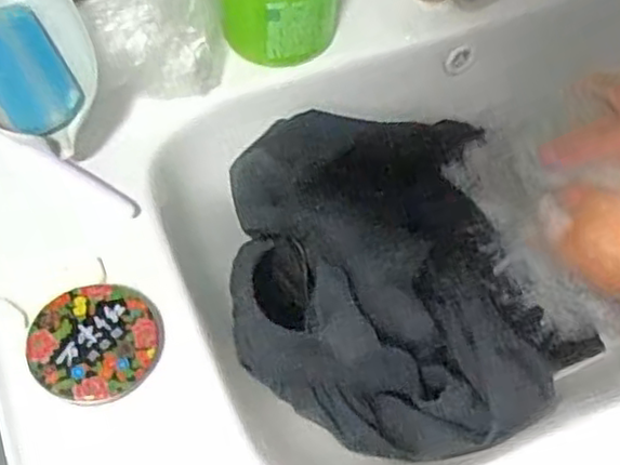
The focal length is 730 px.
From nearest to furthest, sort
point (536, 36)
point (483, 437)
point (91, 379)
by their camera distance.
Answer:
point (91, 379) < point (483, 437) < point (536, 36)

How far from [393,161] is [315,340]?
198 millimetres

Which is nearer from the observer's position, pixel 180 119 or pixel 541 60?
pixel 180 119

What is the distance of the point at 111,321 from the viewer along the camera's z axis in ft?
1.362

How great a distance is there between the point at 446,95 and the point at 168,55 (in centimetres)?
24.6

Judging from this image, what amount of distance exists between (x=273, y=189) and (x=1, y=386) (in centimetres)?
23.5

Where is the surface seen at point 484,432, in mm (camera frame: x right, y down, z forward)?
(105, 120, 437)

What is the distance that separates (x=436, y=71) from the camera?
23.84 inches

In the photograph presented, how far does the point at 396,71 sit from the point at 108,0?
0.734 feet

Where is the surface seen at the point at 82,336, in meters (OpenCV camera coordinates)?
(-0.129, 0.059, 0.408)

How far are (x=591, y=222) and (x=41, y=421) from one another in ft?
1.105

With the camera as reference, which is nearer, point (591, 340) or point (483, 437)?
point (483, 437)

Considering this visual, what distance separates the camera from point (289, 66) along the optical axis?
1.811 feet

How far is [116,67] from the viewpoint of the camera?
18.65 inches

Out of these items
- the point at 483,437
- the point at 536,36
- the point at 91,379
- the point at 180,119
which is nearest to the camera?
the point at 91,379

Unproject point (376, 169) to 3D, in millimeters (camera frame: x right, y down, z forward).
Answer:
(51, -48, 578)

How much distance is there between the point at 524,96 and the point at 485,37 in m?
0.079

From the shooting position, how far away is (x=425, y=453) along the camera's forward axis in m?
0.431

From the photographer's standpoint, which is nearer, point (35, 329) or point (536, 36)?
point (35, 329)

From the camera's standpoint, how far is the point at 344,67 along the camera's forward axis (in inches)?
22.16

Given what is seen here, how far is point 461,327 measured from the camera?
0.463 metres

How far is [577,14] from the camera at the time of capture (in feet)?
2.046

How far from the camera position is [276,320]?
0.437m
